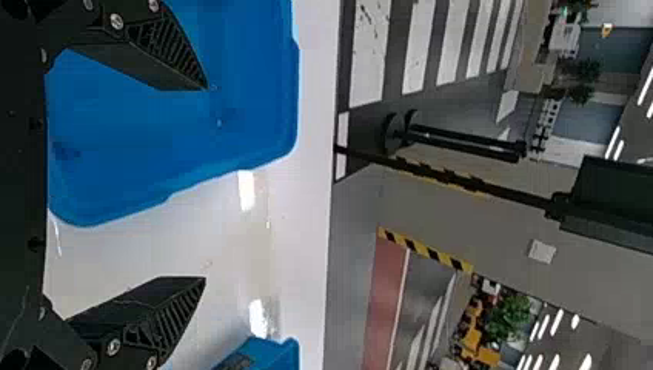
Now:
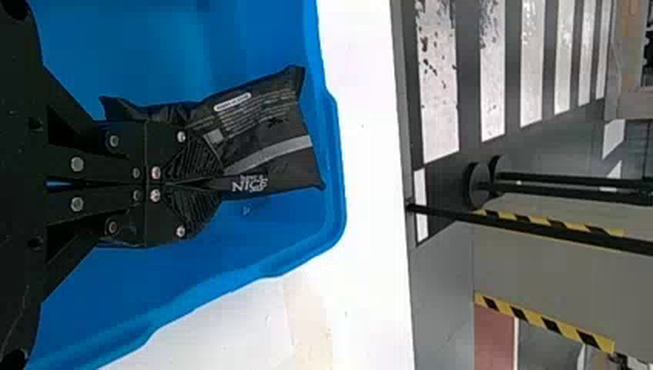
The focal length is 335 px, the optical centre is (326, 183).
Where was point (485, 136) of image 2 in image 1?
[406, 90]
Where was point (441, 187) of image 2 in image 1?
[362, 131]
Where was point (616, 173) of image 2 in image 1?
[504, 136]
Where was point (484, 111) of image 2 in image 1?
[407, 66]
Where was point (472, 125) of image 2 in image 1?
[395, 78]
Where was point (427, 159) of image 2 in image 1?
[352, 104]
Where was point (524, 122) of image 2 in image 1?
[440, 81]
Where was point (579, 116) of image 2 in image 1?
[484, 83]
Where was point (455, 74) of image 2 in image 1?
[387, 26]
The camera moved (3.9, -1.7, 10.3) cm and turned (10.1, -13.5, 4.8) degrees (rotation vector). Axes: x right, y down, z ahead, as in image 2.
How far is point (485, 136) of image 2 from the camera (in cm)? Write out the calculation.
Same point in image 1: (406, 90)
Lens distortion: small
Corrected for the turn = (406, 90) rotated by (-10.1, 13.5, -4.8) degrees = (485, 136)
Shift in x = 485 - 485 = 0 px, too small to triangulate
Depth by eye ≈ 236.7 cm
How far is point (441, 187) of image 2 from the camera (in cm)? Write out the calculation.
Same point in image 1: (362, 131)
Lens distortion: small
Corrected for the turn = (362, 131) rotated by (-10.1, 13.5, -4.8) degrees = (442, 183)
Shift in y = 183 - 187 = -4 px, too small to triangulate
Depth by eye ≈ 202.0 cm
